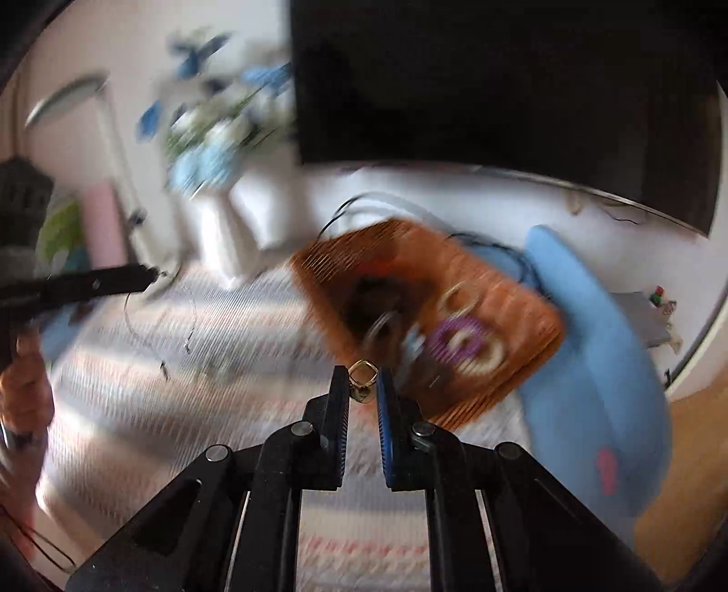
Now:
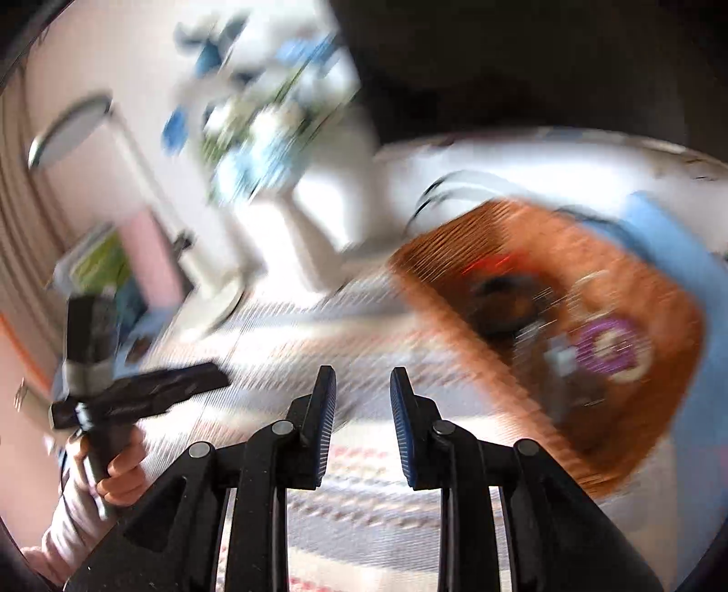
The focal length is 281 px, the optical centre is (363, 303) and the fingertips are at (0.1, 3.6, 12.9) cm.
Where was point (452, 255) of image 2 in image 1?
[345, 260]
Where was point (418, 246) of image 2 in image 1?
[316, 250]
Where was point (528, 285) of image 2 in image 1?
[407, 289]
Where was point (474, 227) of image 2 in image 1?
[369, 239]
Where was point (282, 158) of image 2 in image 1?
[226, 162]
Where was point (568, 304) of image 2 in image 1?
[437, 307]
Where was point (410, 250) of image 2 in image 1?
[309, 252]
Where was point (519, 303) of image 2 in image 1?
[394, 303]
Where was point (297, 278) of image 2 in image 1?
[222, 264]
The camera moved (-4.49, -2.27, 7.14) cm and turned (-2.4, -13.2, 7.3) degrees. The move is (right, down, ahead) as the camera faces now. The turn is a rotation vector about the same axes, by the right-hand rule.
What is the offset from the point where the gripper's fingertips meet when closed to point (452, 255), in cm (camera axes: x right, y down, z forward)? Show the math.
In image 1: (345, 260)
Lens distortion: too large to triangulate
Depth by eye ≈ 30.3 cm
Right of the camera ≈ 10.1 cm
Down from the camera ≈ -5.5 cm
Offset = (right, down, depth) - fingertips = (10.1, -5.5, 30.3) - (0.1, 3.6, 12.9) = (10.0, -9.1, 17.4) cm
Between the fingers? no
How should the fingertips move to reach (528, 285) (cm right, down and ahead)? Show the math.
In image 1: (407, 289)
Lens distortion: too large to triangulate
Depth by eye ≈ 21.7 cm
Right of the camera ≈ 14.7 cm
Down from the camera ≈ -1.6 cm
Offset = (right, down, depth) - fingertips = (14.7, -1.6, 21.7) - (0.1, 3.6, 12.9) = (14.6, -5.2, 8.8) cm
Between the fingers? no
